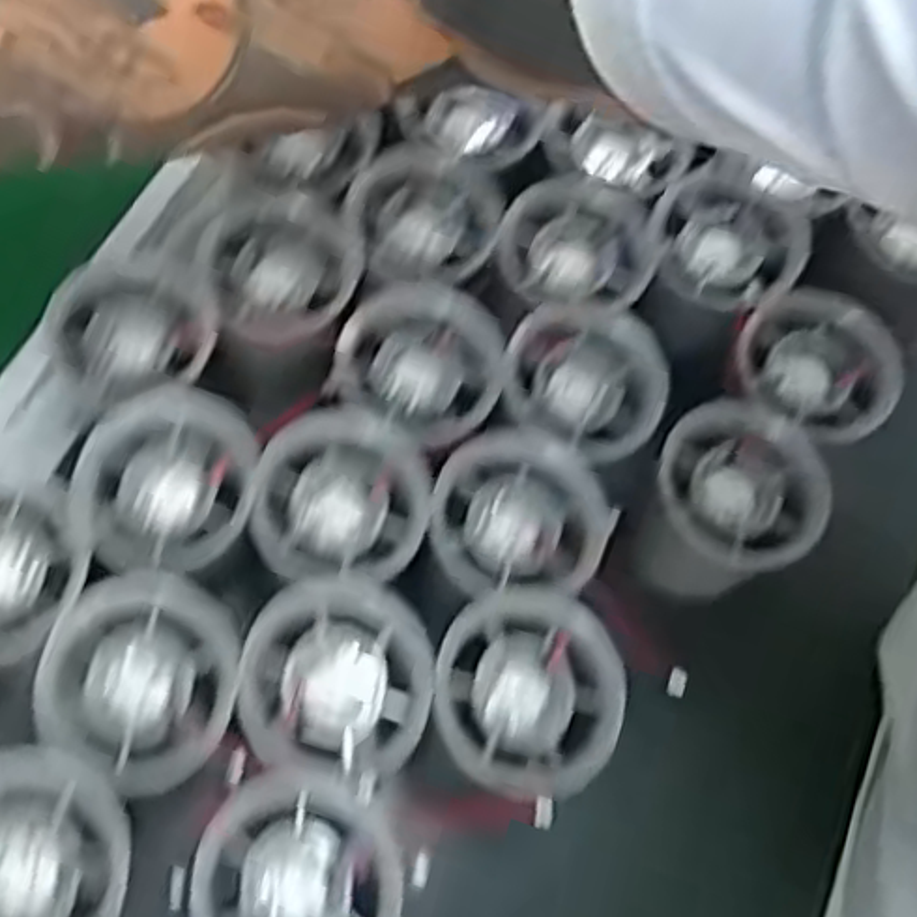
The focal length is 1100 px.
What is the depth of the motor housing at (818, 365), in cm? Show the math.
Opposite edges: (747, 317), (895, 408)
True size ≈ 6.2 cm
Size in the image = sqrt((895 - 747)^2 + (408 - 317)^2) = 174 px
Depth = focal length * true size / size in the image = 1100 * 6.2 / 174 = 39.2 cm
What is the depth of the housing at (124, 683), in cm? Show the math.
Opposite edges: (135, 571), (135, 798)
True size ≈ 6.7 cm
Size in the image = 798 - 571 = 227 px
Depth = focal length * true size / size in the image = 1100 * 6.7 / 227 = 32.5 cm
